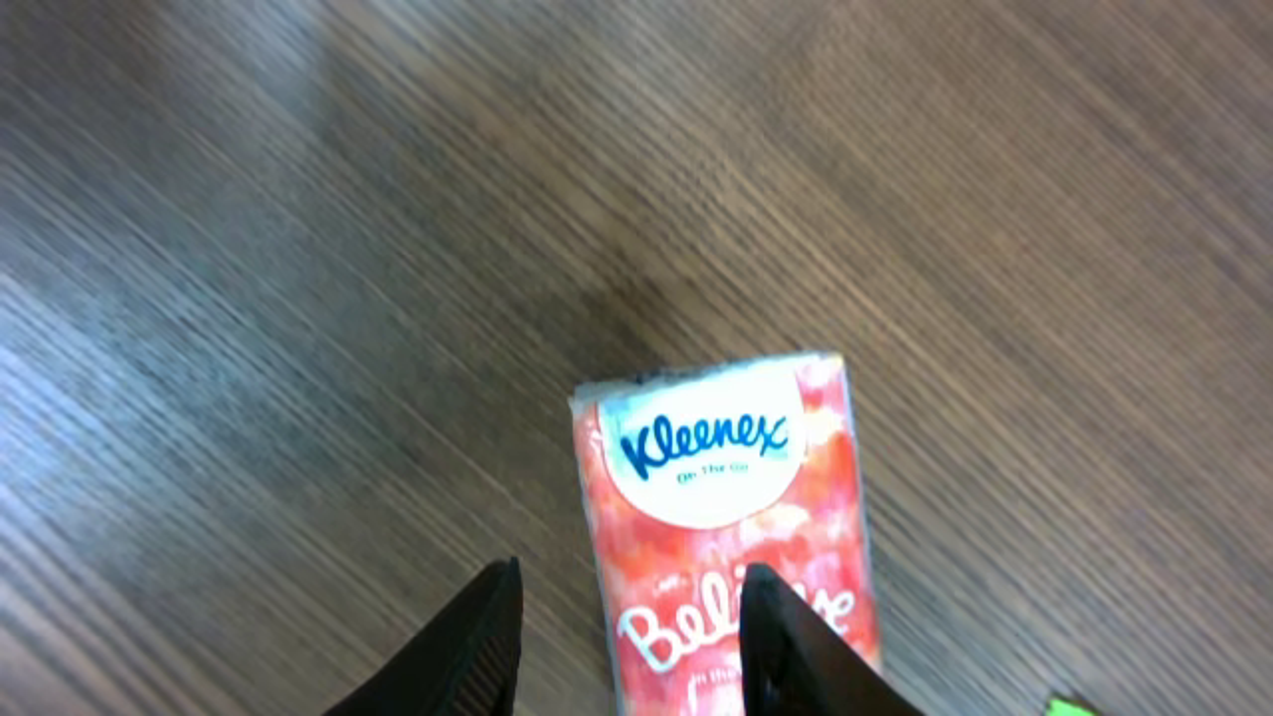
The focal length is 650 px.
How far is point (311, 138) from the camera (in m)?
0.138
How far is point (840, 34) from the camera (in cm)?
14.1
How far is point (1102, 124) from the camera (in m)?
0.144
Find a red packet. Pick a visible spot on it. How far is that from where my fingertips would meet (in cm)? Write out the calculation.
Where the fingertips would meet: at (628, 593), depth ≈ 9.5 cm
Red packet: at (719, 446), depth ≈ 11.1 cm
Forward = object depth - fingertip depth = 11.1 - 9.5 = 1.6 cm
Right of the fingertips ≈ 1.6 cm
Down from the fingertips ≈ -1.9 cm
Straight-line distance = sqrt(forward^2 + right^2 + down^2) = sqrt(1.6^2 + 1.6^2 + (-1.9)^2) = 3.0 cm
